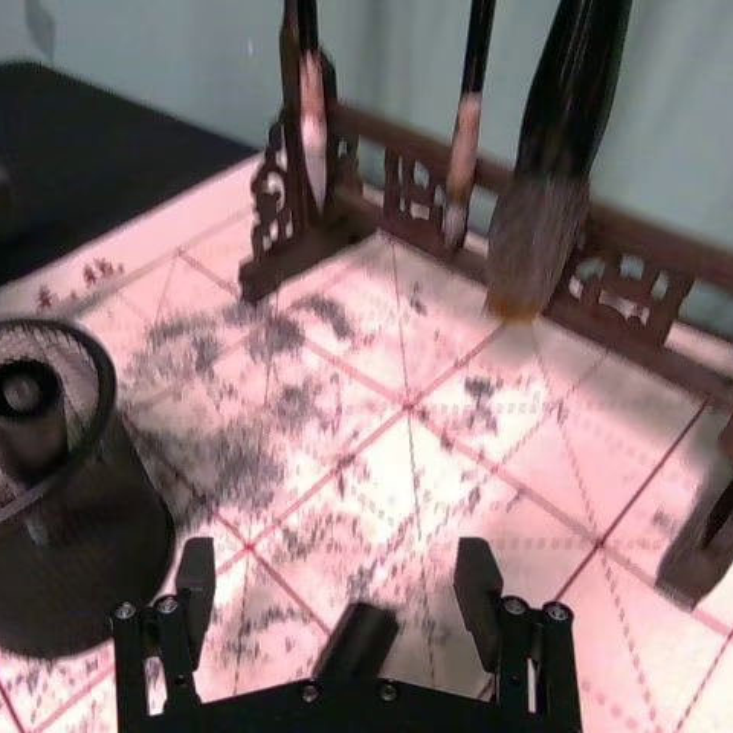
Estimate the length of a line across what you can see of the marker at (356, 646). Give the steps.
Real size ~ 2.1 cm
Edge pixels: (331, 635), (386, 660)
Size in the image = sqrt((386 - 331)**2 + (660 - 635)**2) = 60 px
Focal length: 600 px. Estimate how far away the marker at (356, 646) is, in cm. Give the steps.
Distance from the camera = focal length * real size / size in the image = 600 * 2.1 / 60 = 21.0 cm
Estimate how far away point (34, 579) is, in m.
0.198
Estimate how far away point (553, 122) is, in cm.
19.3
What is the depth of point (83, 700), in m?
0.220
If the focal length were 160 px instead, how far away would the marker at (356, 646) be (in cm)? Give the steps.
Distance from the camera = focal length * real size / size in the image = 160 * 2.1 / 60 = 5.6 cm
